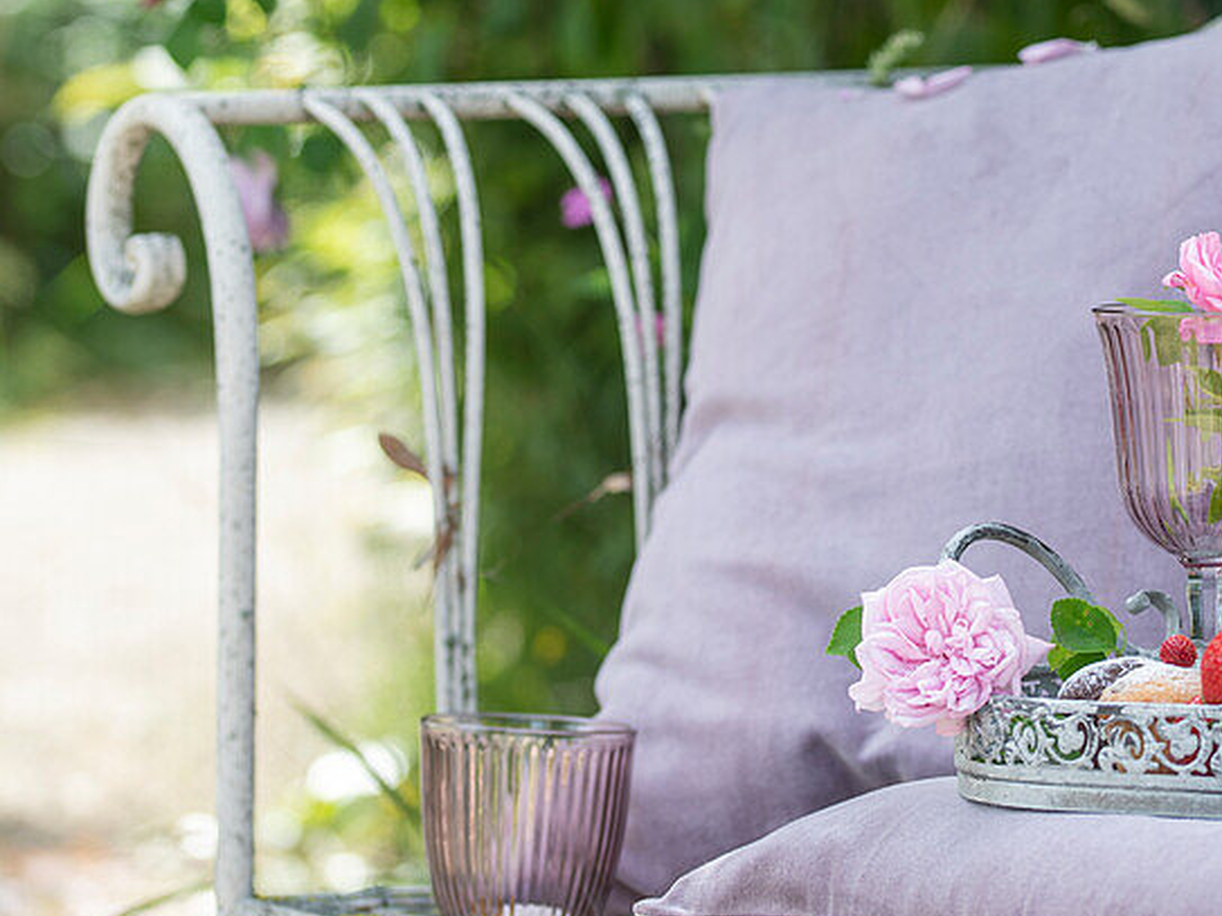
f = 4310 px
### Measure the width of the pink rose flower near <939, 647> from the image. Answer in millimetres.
68

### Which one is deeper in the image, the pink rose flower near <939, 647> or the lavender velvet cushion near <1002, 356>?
lavender velvet cushion

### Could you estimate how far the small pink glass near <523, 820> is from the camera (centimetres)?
183.9

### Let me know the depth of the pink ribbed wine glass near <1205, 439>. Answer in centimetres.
161.6

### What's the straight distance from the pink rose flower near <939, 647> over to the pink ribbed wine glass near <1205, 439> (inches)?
5.0

